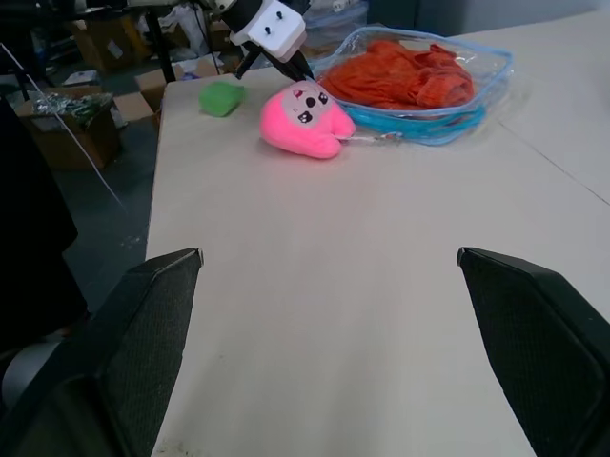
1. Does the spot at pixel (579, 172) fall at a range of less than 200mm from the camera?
no
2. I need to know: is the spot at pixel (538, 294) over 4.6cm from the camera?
yes
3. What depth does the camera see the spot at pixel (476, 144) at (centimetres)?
about 40.4cm
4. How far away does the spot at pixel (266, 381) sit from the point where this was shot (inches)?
about 8.6in
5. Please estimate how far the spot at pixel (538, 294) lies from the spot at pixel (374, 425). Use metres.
about 0.153m
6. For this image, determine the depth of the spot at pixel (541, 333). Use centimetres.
about 6.8cm
